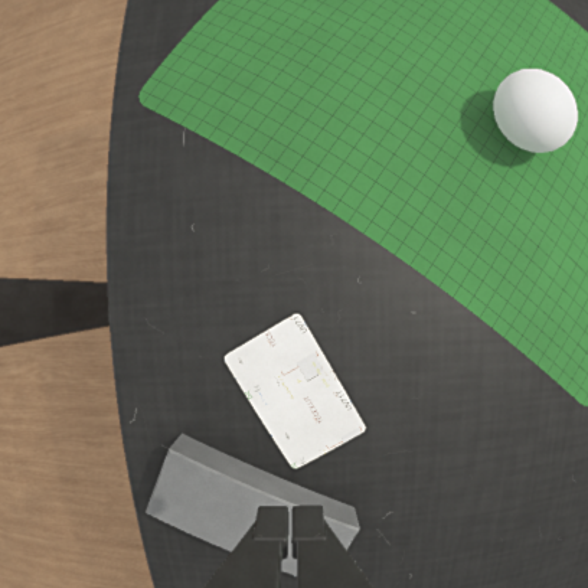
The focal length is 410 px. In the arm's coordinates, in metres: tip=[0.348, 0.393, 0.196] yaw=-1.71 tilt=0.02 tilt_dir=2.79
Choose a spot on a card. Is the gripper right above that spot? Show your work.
Card: at (294, 391)
Spot straight below the gripper: (294, 399)
Offset right in the image ≈ -0.001 m
Offset up in the image ≈ 0.005 m
Image right, in the arm's axes = (cos(yaw), sin(yaw)) = (cos(-1.71), sin(-1.71)) = (-0.139, -0.990)
Image up, in the arm's axes = (-sin(yaw), cos(yaw)) = (0.990, -0.139)
Move = offset right · image right + offset up · image up = -0.001 · (-0.139, -0.990) + 0.005 · (0.990, -0.139) = (0.005, 0.000) m
New position = tip + move = (0.348, 0.393) + (0.005, 0.000) = (0.353, 0.393) m
Distance to move = √(0.005² + 0.000²) = 0.005 m
Lined up (within 0.02 m)? 0.005 < 0.02, so yes
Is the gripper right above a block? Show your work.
Block: at (232, 497)
Spot straight below the gripper: (294, 399)
Offset right in the image ≈ -0.038 m
Offset up in the image ≈ -0.053 m
Image right, in the arm's axes = (cos(yaw), sin(yaw)) = (cos(-1.71), sin(-1.71)) = (-0.139, -0.990)
Image up, in the arm's axes = (-sin(yaw), cos(yaw)) = (0.990, -0.139)
Move = offset right · image right + offset up · image up = -0.038 · (-0.139, -0.990) + (-0.053) · (0.990, -0.139) = (-0.047, 0.045) m
New position = tip + move = (0.348, 0.393) + (-0.047, 0.045) = (0.301, 0.438) m
Distance to move = √((-0.047)² + 0.045²) = 0.065 m
Lined up (within 0.02 m)? 0.065 ≥ 0.02, so no
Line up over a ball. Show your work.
Ball: at (535, 110)
Spot straight below the gripper: (294, 399)
Offset right in the image ≈ 0.144 m
Offset up in the image ≈ 0.174 m
Image right, in the arm's axes = (cos(yaw), sin(yaw)) = (cos(-1.71), sin(-1.71)) = (-0.139, -0.990)
Image up, in the arm's axes = (-sin(yaw), cos(yaw)) = (0.990, -0.139)
Move = offset right · image right + offset up · image up = 0.144 · (-0.139, -0.990) + 0.174 · (0.990, -0.139) = (0.152, -0.167) m
New position = tip + move = (0.348, 0.393) + (0.152, -0.167) = (0.500, 0.226) m
Distance to move = √(0.152² + (-0.167)²) = 0.226 m
Already lined up (within 0.02 m)? 0.226 ≥ 0.02, so no
